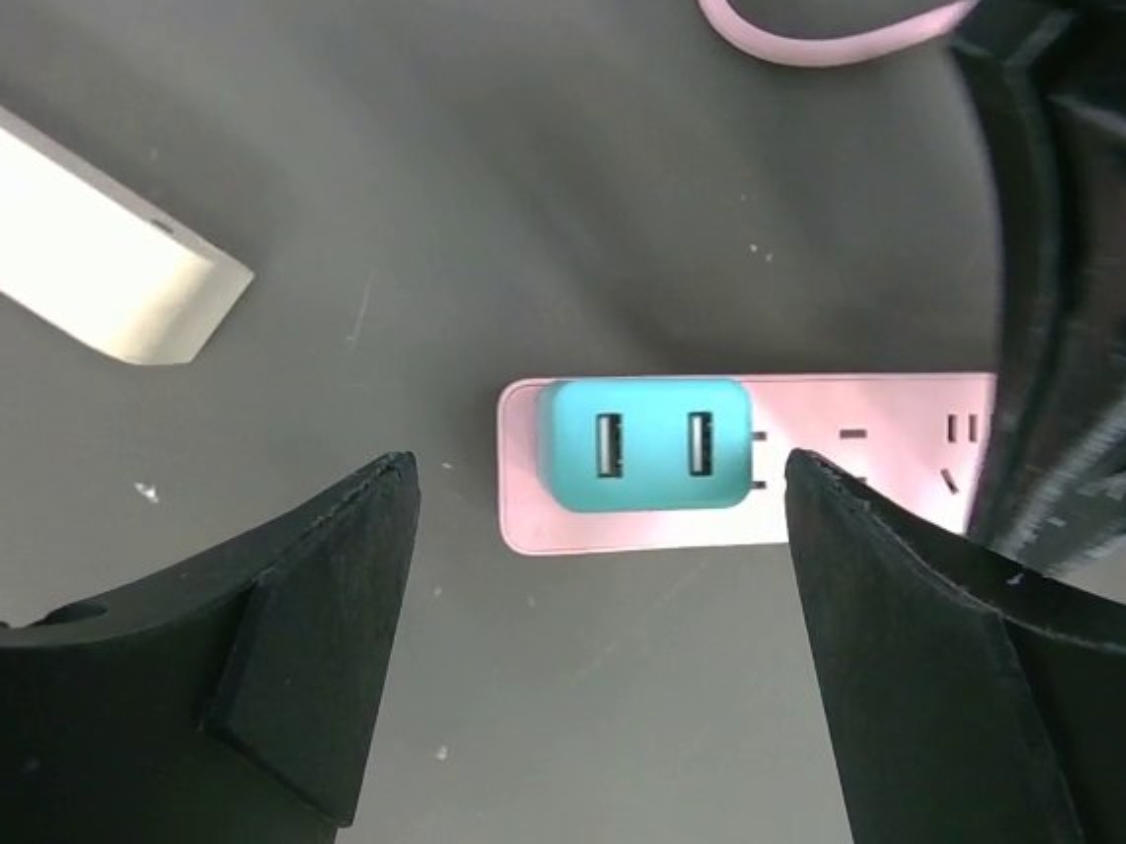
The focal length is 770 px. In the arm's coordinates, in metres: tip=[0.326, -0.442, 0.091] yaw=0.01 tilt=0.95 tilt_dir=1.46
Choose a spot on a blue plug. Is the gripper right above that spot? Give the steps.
Blue plug: at (630, 444)
Going straight down, the gripper lands at: (598, 471)
Offset right in the picture ≈ 0.006 m
Offset up in the picture ≈ 0.006 m
Picture right, in the arm's axes = (cos(yaw), sin(yaw)) = (cos(0.01), sin(0.01)) = (1.000, 0.010)
Picture up, in the arm's axes = (-sin(yaw), cos(yaw)) = (-0.010, 1.000)
Move = offset right * picture right + offset up * picture up = 0.006 * (1.000, 0.010) + 0.006 * (-0.010, 1.000) = (0.006, 0.006) m
New position = tip + move = (0.326, -0.442) + (0.006, 0.006) = (0.332, -0.436) m
Length of the move = sqrt(0.006^2 + 0.006^2) = 0.008 m
Lined up (within 0.02 m)? 0.008 < 0.02, so yes
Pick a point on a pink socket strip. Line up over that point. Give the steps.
Pink socket strip: at (906, 430)
Going straight down, the gripper lands at: (598, 471)
Offset right in the picture ≈ 0.090 m
Offset up in the picture ≈ 0.007 m
Picture right, in the arm's axes = (cos(yaw), sin(yaw)) = (cos(0.01), sin(0.01)) = (1.000, 0.010)
Picture up, in the arm's axes = (-sin(yaw), cos(yaw)) = (-0.010, 1.000)
Move = offset right * picture right + offset up * picture up = 0.090 * (1.000, 0.010) + 0.007 * (-0.010, 1.000) = (0.090, 0.008) m
New position = tip + move = (0.326, -0.442) + (0.090, 0.008) = (0.416, -0.434) m
Length of the move = sqrt(0.090^2 + 0.008^2) = 0.090 m
Lined up already (within 0.02 m)? 0.090 >= 0.02, so no
